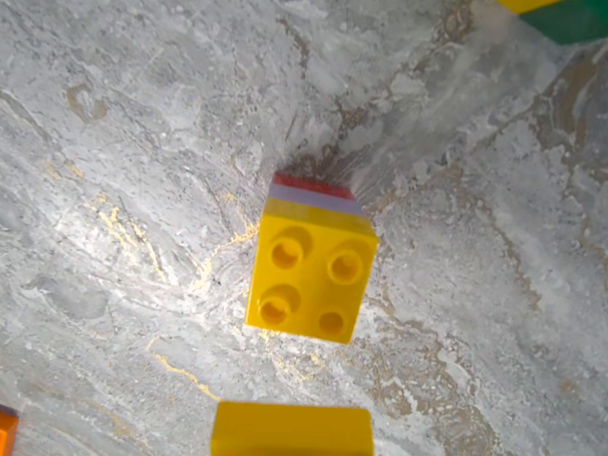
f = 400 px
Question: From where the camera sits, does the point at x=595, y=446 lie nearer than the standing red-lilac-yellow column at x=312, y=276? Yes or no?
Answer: No.

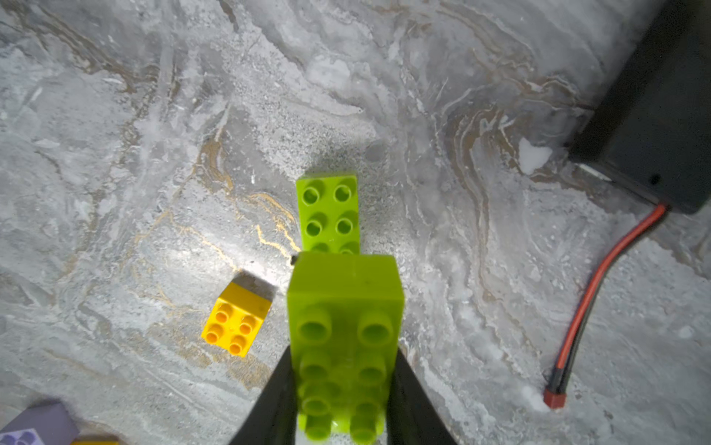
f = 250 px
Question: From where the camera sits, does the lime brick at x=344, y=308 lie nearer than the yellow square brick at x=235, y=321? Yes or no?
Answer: Yes.

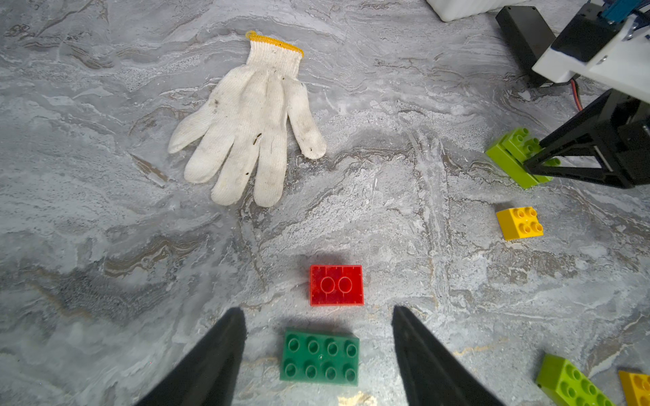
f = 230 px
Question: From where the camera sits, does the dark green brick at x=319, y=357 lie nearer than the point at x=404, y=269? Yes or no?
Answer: Yes.

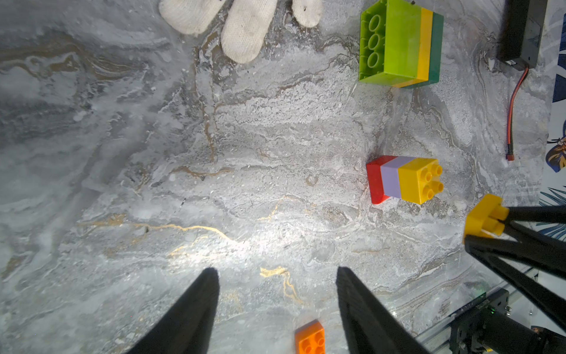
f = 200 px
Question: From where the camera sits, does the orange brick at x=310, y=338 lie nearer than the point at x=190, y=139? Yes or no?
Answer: No.

